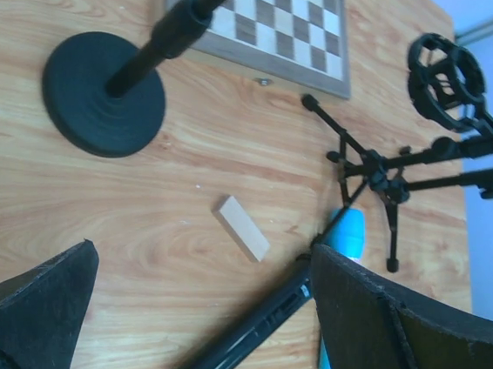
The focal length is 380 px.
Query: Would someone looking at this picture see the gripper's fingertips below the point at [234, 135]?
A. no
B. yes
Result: B. yes
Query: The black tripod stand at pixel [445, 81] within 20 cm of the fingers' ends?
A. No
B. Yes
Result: A. No
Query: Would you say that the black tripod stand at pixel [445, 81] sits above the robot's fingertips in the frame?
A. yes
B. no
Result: A. yes
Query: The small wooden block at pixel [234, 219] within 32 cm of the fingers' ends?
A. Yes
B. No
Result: A. Yes
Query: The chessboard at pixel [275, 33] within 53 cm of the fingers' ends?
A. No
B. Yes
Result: B. Yes
